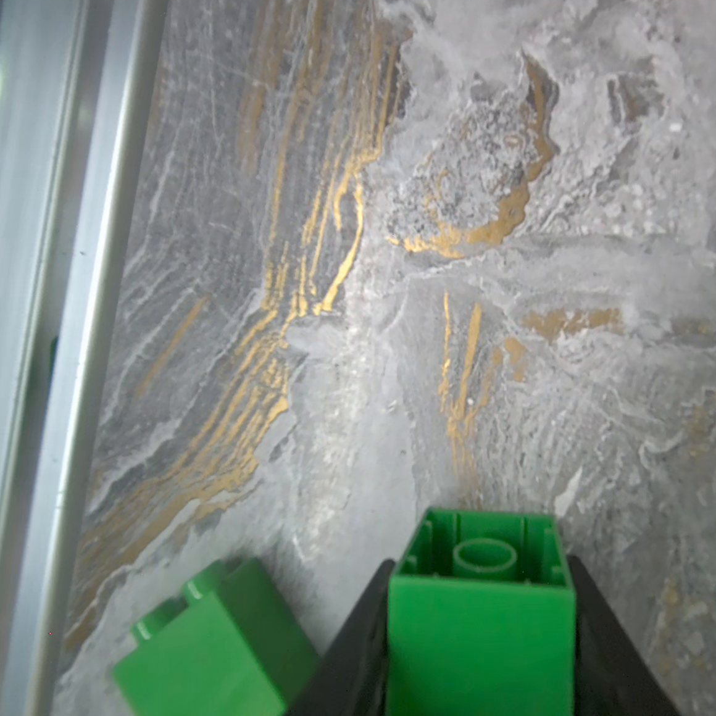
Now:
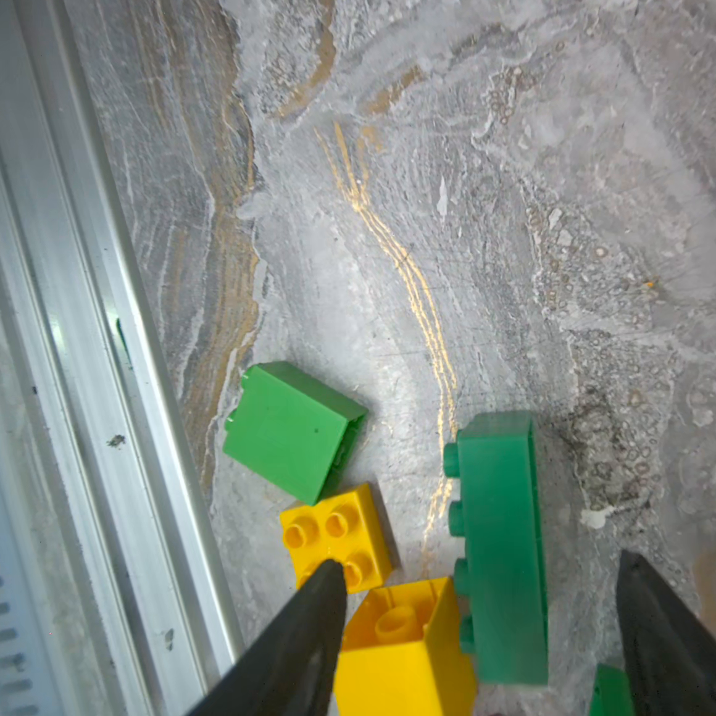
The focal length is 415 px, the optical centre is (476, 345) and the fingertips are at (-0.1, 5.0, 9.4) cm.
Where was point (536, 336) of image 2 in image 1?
out of view
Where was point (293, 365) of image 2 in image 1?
[266, 572]
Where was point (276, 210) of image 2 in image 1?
[342, 363]
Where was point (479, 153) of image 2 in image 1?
[642, 470]
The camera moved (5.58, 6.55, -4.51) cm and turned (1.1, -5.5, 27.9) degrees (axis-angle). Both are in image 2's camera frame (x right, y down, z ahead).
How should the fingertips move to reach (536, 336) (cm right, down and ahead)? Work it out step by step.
Same point in image 1: out of view, so can't triangulate
Depth by eye ≈ 13.7 cm
Right of the camera = (x - centre x) · depth / focal length = (536 - 476) · 13.7 / 415 = 2.0 cm
Down from the camera = (y - centre y) · depth / focal length = (336 - 345) · 13.7 / 415 = -0.3 cm
From the fingertips = (right, down, depth) - fingertips = (2.0, -0.3, 13.7) - (-0.1, 5.0, 9.4) = (2.1, -5.3, 4.3) cm
Between the fingers? no
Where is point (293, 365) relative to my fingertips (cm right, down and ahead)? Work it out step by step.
Same point in image 1: (266, 572)
Lens distortion: small
With the camera's turn undone = (266, 572) rotated by (-1.1, 5.5, -27.9) degrees = (438, 637)
Shift in y = 637 - 365 = 272 px
Pixels from centre = 637 - 345 = 292 px
Depth = (focal length · move down - pixels from centre · move ahead) / shift = (415 · 6.55 - 292 · (-4.51)) / 272 = (2718.25 - (-1316.92)) / 272 = 4035.17 / 272 = 14.8 cm
Right of the camera = (x - centre x) · depth / focal length = (293 - 476) · 14.8 / 415 = -6.5 cm
Down from the camera = (y - centre y) · depth / focal length = (365 - 345) · 14.8 / 415 = 0.7 cm
From the fingertips = (right, down, depth) - fingertips = (-6.5, 0.7, 14.8) - (-0.1, 5.0, 9.4) = (-6.4, -4.3, 5.4) cm
Between the fingers? no
